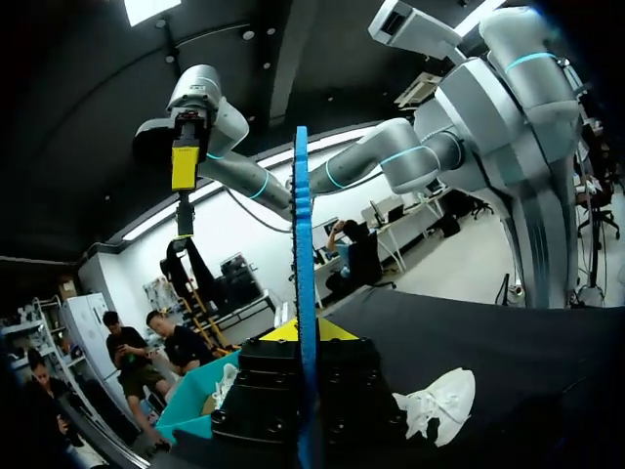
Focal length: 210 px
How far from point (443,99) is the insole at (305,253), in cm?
Roughly 60 cm.
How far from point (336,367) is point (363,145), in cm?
Roughly 50 cm.
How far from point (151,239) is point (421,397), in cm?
Roughly 395 cm.
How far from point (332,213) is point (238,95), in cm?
Roughly 242 cm.
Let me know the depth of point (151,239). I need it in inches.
Roughly 111 in.
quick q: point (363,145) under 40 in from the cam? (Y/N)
Y.
